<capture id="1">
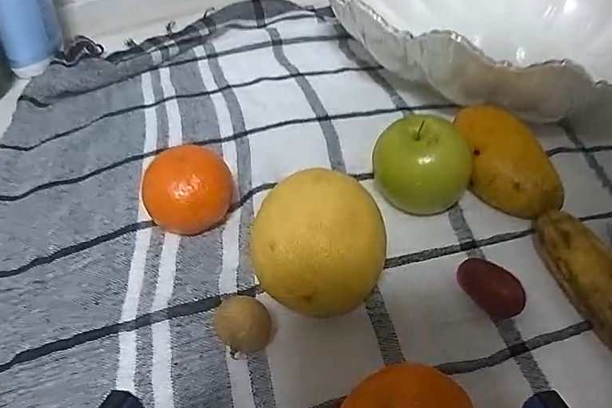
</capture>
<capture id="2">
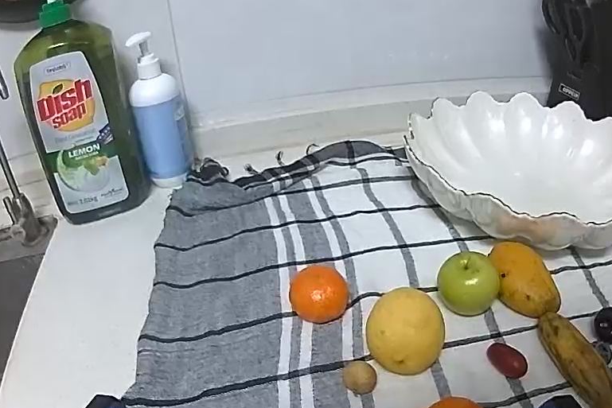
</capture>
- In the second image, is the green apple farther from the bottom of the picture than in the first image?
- No.
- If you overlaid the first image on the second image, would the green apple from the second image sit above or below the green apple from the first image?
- Below.
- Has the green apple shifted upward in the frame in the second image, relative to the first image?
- No.
